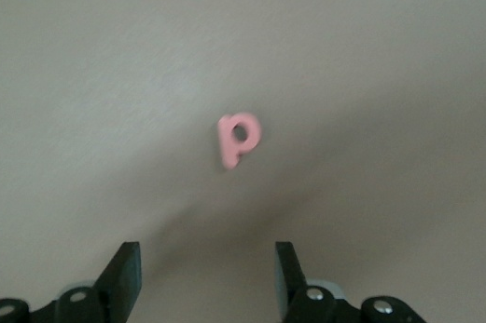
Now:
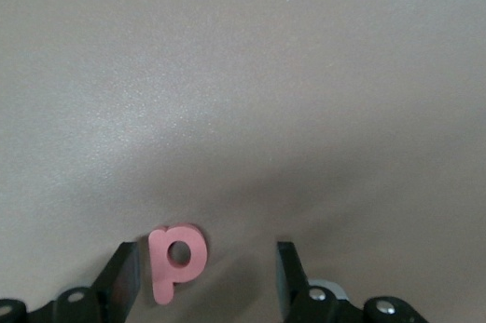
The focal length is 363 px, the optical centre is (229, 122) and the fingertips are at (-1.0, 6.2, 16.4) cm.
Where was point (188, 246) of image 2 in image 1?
[248, 126]
